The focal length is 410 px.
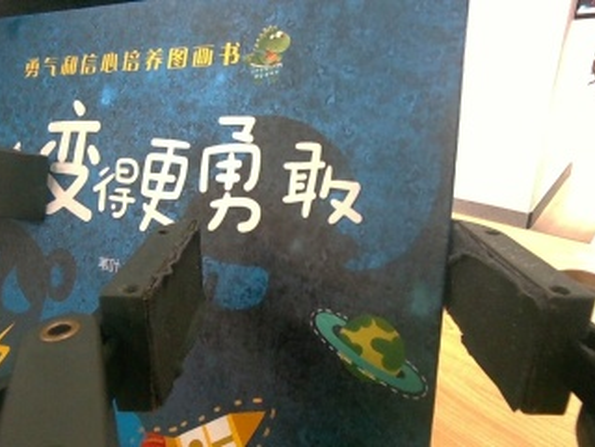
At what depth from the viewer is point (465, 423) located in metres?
0.264

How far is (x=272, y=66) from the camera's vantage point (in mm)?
112

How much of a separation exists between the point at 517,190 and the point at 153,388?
1910mm

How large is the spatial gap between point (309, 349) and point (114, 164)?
9.2 cm

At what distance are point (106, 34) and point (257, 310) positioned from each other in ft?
0.384

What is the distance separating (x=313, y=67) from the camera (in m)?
0.106

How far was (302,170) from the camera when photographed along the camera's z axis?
4.09 inches

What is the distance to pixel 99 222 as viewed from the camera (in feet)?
0.453

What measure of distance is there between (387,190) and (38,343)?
0.248 feet

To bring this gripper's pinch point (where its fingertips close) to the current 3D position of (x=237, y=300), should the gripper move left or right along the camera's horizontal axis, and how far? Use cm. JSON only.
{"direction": "left", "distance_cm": 2.2}

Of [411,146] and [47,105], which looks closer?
[411,146]

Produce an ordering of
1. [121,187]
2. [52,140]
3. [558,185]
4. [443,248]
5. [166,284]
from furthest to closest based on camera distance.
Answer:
[558,185], [52,140], [121,187], [443,248], [166,284]

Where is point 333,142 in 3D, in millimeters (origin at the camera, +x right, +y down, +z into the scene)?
(9, -20, 101)

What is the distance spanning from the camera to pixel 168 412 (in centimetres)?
11.3

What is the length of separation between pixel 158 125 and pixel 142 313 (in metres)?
0.083

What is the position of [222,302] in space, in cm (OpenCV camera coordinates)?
(-2.1, 2.2, 11.0)

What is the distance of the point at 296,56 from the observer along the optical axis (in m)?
0.109

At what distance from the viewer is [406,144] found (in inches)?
3.79

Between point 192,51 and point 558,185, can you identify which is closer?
point 192,51

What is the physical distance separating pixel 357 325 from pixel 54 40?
0.161 meters

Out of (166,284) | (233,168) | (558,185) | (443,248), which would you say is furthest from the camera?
(558,185)

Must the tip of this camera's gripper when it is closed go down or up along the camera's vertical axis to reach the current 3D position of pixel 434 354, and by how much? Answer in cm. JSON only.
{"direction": "down", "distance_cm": 2.3}

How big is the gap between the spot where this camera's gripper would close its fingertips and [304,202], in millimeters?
16

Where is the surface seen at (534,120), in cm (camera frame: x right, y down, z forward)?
(92.9, -40.5, 160.0)

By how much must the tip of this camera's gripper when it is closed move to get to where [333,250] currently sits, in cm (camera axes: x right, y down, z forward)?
(0.3, 0.0, -1.3)

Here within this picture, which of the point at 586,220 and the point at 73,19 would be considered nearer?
the point at 73,19

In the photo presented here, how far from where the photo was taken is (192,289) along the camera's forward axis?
0.085 metres
